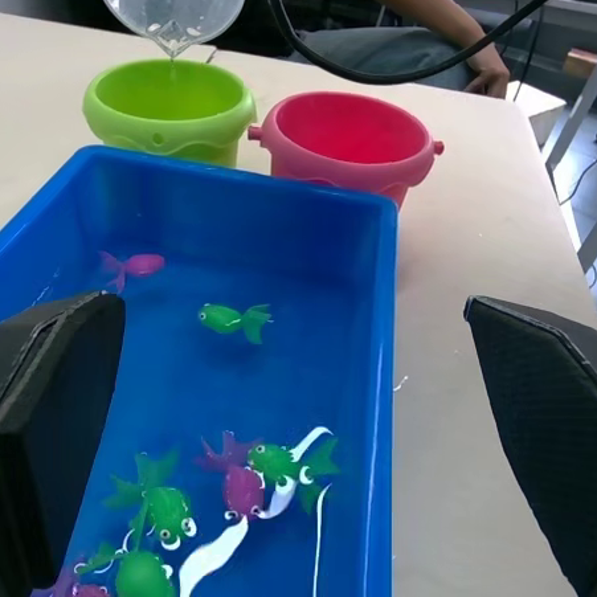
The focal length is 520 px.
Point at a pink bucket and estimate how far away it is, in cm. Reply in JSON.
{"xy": [348, 140], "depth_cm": 39.3}
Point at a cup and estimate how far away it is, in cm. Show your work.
Pixel: (204, 119)
Edge pixels: (86, 92), (252, 121)
Size in pixels = √((252 - 86)² + (121 - 92)²) = 169 px
Physical size ≈ 11.0 cm
Distance from the camera = focal length · physical size / size in pixels = 520 · 11.0 / 169 = 33.8 cm
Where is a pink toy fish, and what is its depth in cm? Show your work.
Pixel: (242, 487)
Edge pixels: (226, 431), (234, 516)
Size in pixels = √((234 - 226)² + (516 - 431)²) = 85 px
Physical size ≈ 3.9 cm
Distance from the camera = focal length · physical size / size in pixels = 520 · 3.9 / 85 = 23.9 cm
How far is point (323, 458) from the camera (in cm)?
24.1
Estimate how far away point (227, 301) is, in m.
0.322
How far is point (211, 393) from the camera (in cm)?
26.5
